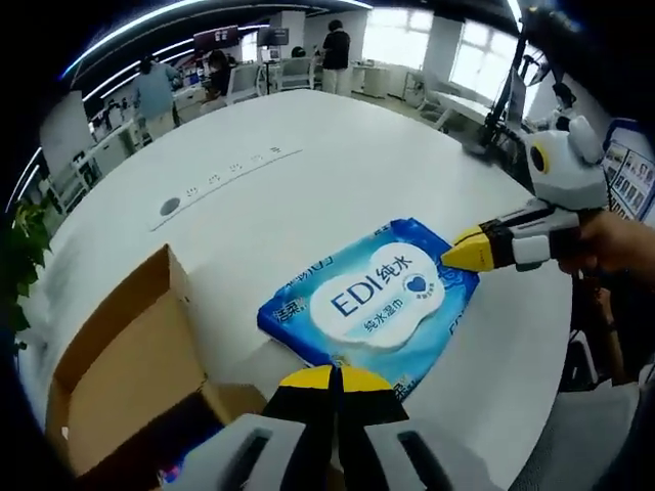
Question: For this photo, is the round white counter @ <307, 184> or the surface at <417, 411> closer to the camera?
Answer: Comparing the round white counter @ <307, 184> with the surface at <417, 411>, the nearer to the camera is the surface at <417, 411>.

Question: Estimate how far the round white counter @ <307, 184> lies from the surface at <252, 191> in the physical scene. Answer in centimetres.
Answer: As the crow flies, the surface at <252, 191> to the round white counter @ <307, 184> is 8.0 centimetres.

Question: Let me know the depth of the surface at <352, 350>. Answer in centimetres.
Answer: From the viewpoint of this photo, the surface at <352, 350> is 12.2 centimetres away.

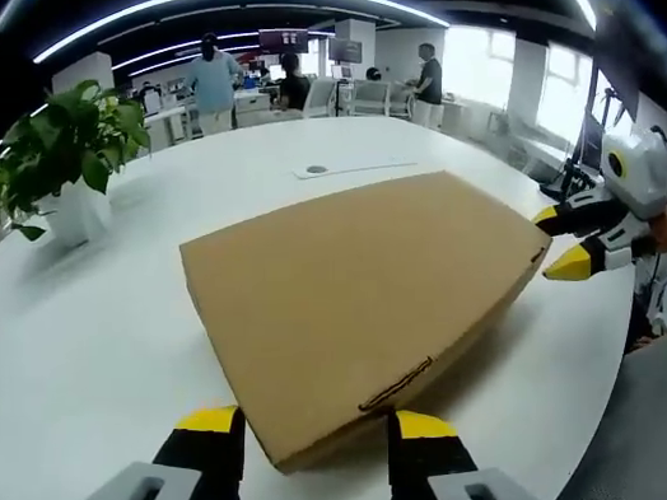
Question: For this photo, is the surface at <331, 386> or the surface at <224, 312> closer to the camera?
Answer: Comparing the surface at <331, 386> with the surface at <224, 312>, the nearer to the camera is the surface at <331, 386>.

Question: Estimate how far the flat brown cardboard shoe box @ <357, 293> lies from the surface at <521, 143> in the physical scene. Answer in centimetres.
Answer: As the crow flies, the surface at <521, 143> to the flat brown cardboard shoe box @ <357, 293> is 242.9 centimetres.

Question: Let me know the depth of the flat brown cardboard shoe box @ <357, 293>. Answer in centimetres.
Answer: From the viewpoint of this photo, the flat brown cardboard shoe box @ <357, 293> is 12.8 centimetres away.

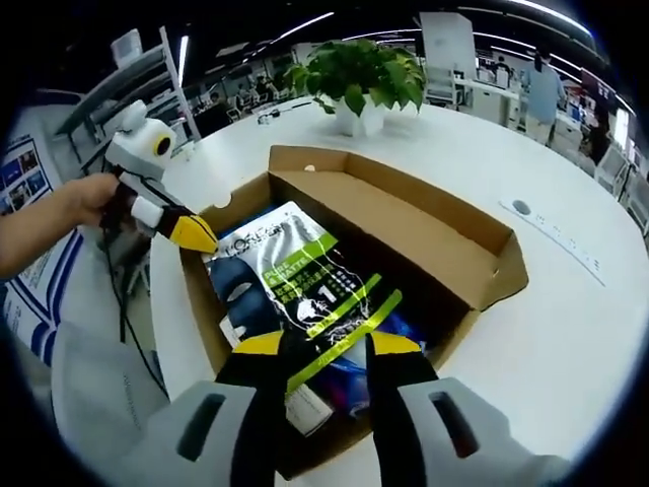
Question: For this photo, is the surface at <343, 186> or the pouch @ <304, 289> closer to the camera?
Answer: Comparing the surface at <343, 186> with the pouch @ <304, 289>, the nearer to the camera is the pouch @ <304, 289>.

Question: Estimate how far the pouch @ <304, 289> lies from the box @ <446, 269> in the physical scene. Answer in centimetres.
Answer: As the crow flies, the box @ <446, 269> to the pouch @ <304, 289> is 11.1 centimetres.

Question: Let me know the depth of the box @ <446, 269>. Answer in centimetres.
Answer: From the viewpoint of this photo, the box @ <446, 269> is 14.2 centimetres away.

